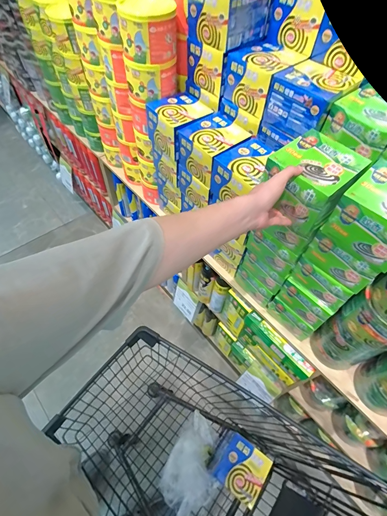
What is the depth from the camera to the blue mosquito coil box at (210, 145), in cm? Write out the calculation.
Edge pixels: (230, 120), (180, 183)
Real size across the view ≈ 21.7 cm
Apparent size = √((230 - 180)² + (183 - 120)²) = 80 px
Focal length ≈ 280 px
Depth = focal length · real size / apparent size = 280 · 21.7 / 80 = 76.0 cm
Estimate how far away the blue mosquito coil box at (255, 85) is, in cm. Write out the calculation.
Edge pixels: (274, 45), (238, 108)
Real size across the view ≈ 18.1 cm
Apparent size = √((274 - 238)² + (108 - 45)²) = 73 px
Depth = focal length · real size / apparent size = 280 · 18.1 / 73 = 69.4 cm
